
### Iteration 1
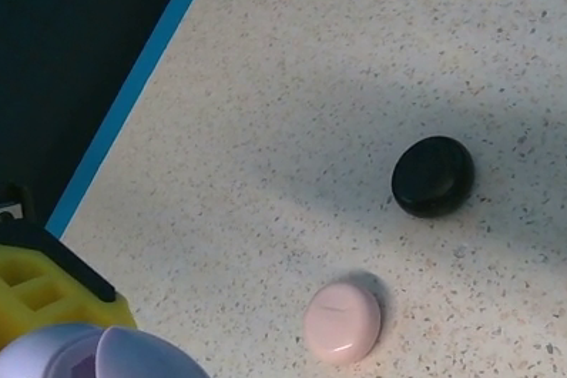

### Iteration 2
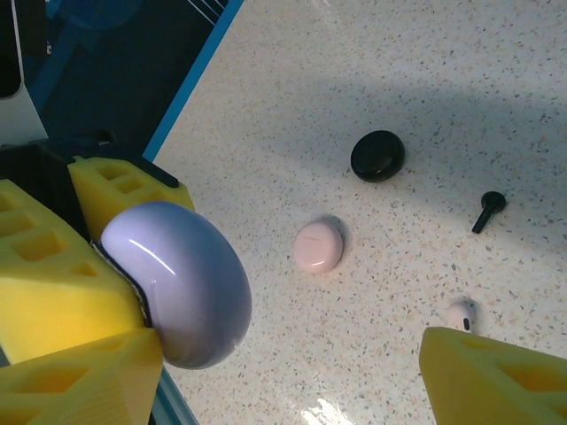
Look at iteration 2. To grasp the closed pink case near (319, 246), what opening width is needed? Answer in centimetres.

4.7


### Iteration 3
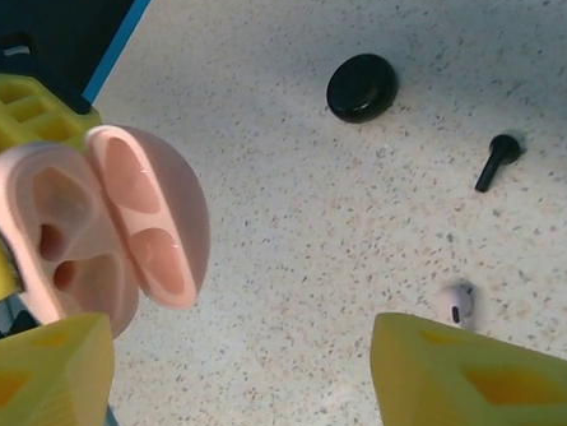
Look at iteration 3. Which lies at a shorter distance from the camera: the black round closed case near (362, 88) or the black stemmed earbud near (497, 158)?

black stemmed earbud

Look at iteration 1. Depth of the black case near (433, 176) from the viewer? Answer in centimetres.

31.2

